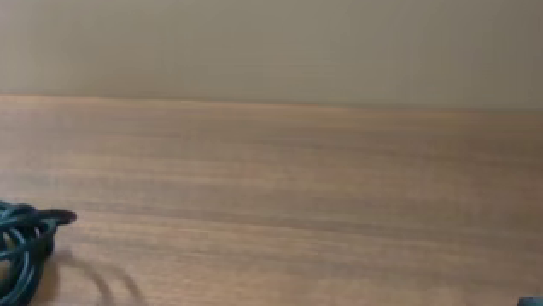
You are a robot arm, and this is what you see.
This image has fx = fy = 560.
Estimate how far pixel [180, 260] lies from pixel [318, 274] in the physical scene.
Somewhere around 98 mm.
farther from camera: pixel [267, 137] or pixel [318, 274]?
That's pixel [267, 137].
Depth of pixel [84, 294] from the viewer?
Looks like 367 mm.
From the camera, how far is pixel [180, 260]?
Somewhere near 396 mm.
